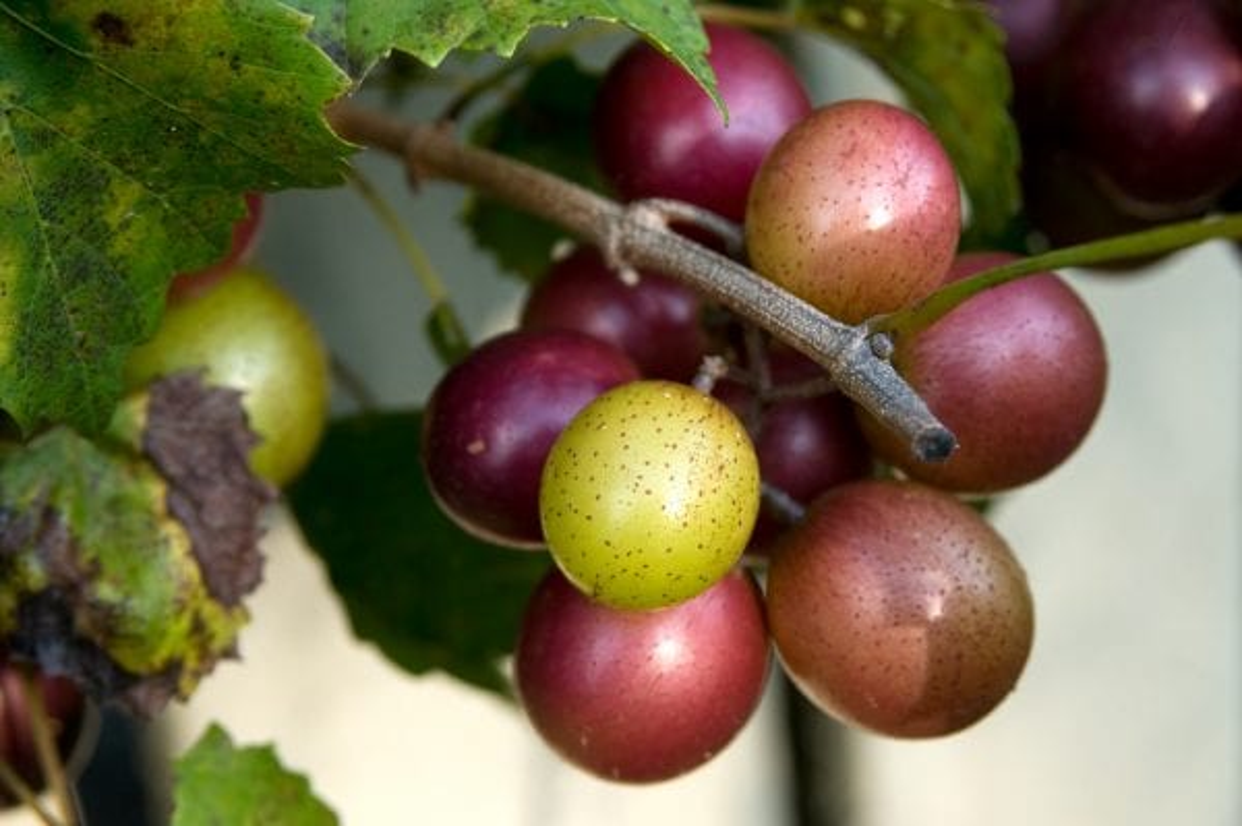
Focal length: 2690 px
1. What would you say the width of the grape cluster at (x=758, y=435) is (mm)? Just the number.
65
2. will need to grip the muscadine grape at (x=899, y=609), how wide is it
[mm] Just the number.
26
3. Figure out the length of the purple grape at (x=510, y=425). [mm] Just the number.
22
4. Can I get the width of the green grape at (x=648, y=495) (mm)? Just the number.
21
